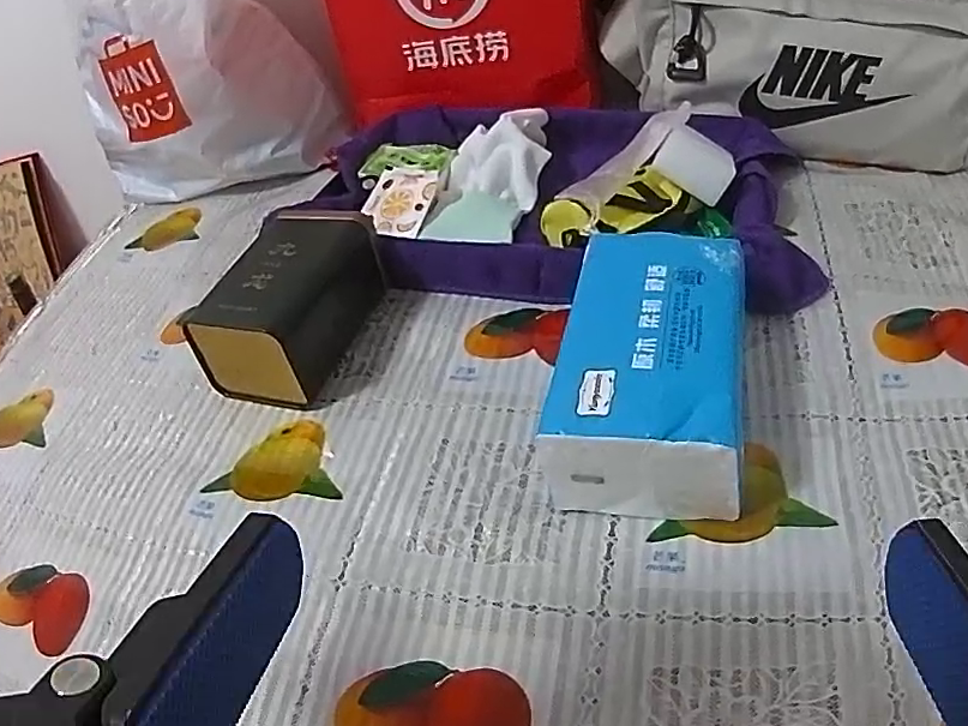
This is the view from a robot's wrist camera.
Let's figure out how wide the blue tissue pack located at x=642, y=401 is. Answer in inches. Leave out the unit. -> 3.4
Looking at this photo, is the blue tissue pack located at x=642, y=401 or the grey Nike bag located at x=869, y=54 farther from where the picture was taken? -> grey Nike bag
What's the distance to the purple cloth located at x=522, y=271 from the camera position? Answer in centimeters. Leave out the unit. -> 46.4
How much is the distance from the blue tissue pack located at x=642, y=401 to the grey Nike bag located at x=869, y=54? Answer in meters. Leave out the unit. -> 0.377
